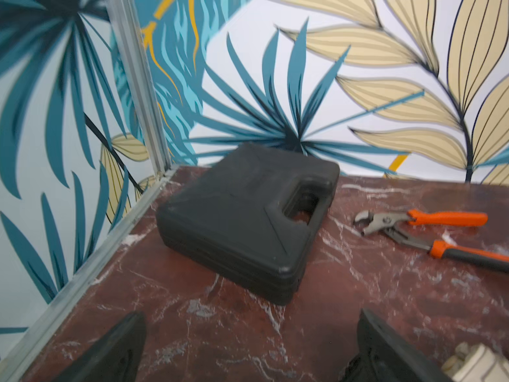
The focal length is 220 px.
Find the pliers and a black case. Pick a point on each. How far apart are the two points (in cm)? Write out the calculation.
Pliers: pixel (474, 256), depth ≈ 26.9 cm
Black case: pixel (226, 222), depth ≈ 25.2 cm
Offset in the image plane ≈ 30.6 cm
Depth offset = 26.9 - 25.2 = 1.7 cm
Total distance = √(offset in the image plane² + depth offset²) = √(30.6² + 1.7²) = 30.6 cm
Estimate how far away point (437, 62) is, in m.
0.363
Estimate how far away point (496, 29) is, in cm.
33.2
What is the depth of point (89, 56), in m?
0.333
